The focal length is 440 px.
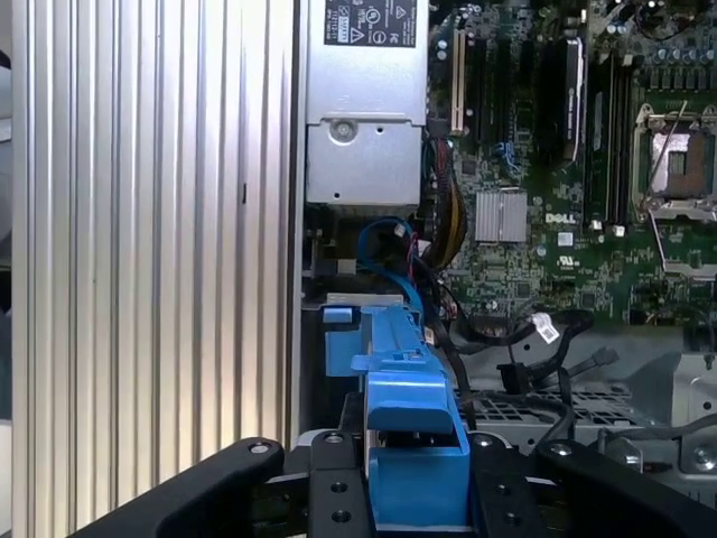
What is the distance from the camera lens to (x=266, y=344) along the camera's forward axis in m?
0.417

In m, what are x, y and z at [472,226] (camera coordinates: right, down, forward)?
(0.098, -0.041, 0.385)

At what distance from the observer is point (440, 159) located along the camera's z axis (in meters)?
0.309

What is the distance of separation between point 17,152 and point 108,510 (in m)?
0.350

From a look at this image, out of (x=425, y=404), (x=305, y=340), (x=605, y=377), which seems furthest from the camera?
(x=605, y=377)

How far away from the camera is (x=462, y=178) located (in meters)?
0.384

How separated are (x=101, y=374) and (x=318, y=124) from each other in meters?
0.335

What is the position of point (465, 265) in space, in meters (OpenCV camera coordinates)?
(0.093, -0.008, 0.387)

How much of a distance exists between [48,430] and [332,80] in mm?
427

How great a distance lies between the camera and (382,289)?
309mm

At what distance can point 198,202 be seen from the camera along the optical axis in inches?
16.29

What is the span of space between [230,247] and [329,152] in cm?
20.4

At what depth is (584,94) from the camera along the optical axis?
0.312 meters

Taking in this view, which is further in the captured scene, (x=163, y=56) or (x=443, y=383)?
(x=163, y=56)

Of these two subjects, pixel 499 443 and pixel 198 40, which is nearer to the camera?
pixel 499 443

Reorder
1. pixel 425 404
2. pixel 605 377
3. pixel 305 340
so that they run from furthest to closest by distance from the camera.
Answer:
pixel 605 377, pixel 305 340, pixel 425 404

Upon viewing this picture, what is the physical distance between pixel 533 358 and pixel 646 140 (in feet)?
0.701

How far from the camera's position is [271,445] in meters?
0.107

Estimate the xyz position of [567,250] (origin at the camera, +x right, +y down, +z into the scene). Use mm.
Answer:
(182, -21, 386)

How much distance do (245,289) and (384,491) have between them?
33.5 cm

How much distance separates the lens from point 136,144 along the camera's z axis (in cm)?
41.4

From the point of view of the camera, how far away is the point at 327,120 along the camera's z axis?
242mm

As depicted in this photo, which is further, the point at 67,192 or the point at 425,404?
the point at 67,192
